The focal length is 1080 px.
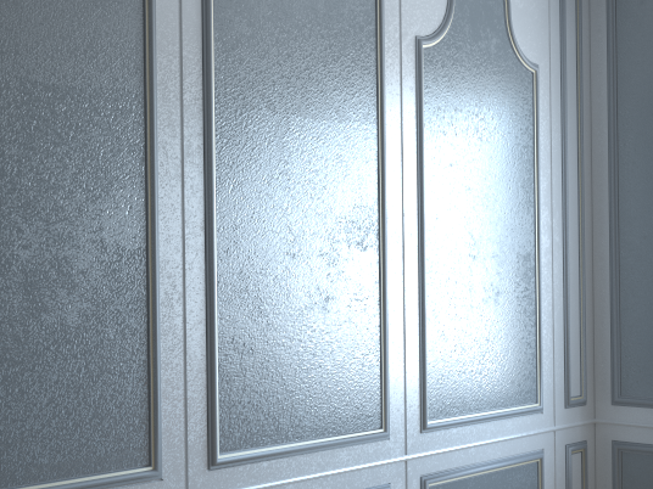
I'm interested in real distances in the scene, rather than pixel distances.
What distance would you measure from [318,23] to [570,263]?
1.77 metres

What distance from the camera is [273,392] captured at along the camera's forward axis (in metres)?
3.39

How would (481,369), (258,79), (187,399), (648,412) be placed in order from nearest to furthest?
(187,399)
(258,79)
(481,369)
(648,412)

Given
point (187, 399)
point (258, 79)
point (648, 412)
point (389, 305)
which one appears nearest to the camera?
point (187, 399)

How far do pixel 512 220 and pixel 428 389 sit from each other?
2.79 ft

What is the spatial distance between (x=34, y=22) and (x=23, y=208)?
1.60 feet

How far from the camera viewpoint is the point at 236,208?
10.8 feet

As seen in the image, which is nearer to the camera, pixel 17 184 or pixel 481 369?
pixel 17 184

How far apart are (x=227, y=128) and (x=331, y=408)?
100cm

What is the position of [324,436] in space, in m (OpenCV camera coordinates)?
(-0.01, 0.63, 3.56)

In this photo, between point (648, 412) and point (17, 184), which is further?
point (648, 412)

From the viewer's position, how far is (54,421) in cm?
278

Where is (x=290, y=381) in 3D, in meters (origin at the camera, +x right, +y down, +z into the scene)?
(-0.12, 0.44, 3.45)

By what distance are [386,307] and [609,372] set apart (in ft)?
4.88

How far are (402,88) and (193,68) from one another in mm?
990

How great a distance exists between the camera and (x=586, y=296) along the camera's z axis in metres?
4.84

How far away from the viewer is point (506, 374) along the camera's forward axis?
4357 mm

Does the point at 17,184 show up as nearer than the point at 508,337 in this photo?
Yes

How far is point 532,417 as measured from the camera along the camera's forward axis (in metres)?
4.49

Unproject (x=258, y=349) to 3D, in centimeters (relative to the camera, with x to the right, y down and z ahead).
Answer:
(-21, 33, 334)

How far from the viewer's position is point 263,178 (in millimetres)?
3386

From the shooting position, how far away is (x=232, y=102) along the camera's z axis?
10.8ft

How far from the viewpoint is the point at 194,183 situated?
3172mm
